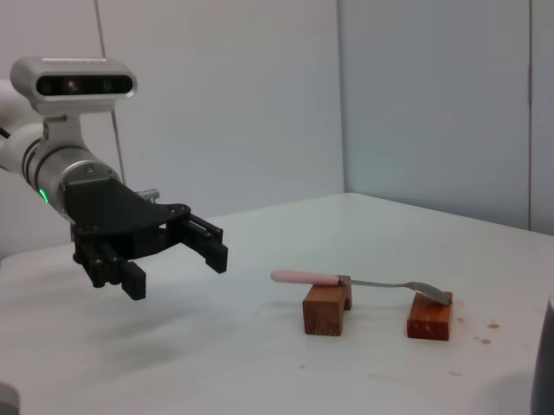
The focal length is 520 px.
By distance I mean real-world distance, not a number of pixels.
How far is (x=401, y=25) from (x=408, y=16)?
18mm

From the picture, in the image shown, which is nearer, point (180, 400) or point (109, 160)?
point (180, 400)

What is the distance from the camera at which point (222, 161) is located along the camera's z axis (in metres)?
0.874

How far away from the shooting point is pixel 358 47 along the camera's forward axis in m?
0.889

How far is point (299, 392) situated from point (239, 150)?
0.590 metres

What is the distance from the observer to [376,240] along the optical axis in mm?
671

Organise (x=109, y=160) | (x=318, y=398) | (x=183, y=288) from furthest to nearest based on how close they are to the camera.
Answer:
(x=109, y=160) → (x=183, y=288) → (x=318, y=398)

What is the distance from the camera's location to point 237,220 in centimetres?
84.8

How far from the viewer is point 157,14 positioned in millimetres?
781

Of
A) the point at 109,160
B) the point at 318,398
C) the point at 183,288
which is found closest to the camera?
the point at 318,398

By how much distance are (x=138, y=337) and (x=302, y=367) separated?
15.5 centimetres

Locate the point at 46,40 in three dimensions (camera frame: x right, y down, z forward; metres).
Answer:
(-0.323, -0.230, 0.722)

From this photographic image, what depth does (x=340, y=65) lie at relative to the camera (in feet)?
3.082

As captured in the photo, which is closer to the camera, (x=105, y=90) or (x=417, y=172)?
(x=105, y=90)

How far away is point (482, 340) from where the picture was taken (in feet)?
1.289

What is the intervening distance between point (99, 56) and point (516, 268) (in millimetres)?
613

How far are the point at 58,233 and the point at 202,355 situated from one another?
0.478 m

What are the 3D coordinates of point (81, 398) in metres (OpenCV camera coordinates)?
(-0.136, 0.129, 0.359)

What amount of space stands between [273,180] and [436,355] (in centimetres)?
58.7

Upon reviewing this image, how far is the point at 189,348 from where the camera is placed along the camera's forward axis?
416 millimetres

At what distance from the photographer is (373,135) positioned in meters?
0.903

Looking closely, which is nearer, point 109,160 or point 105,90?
point 105,90

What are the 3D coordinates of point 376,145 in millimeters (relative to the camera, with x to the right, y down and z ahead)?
(160, -109, 902)
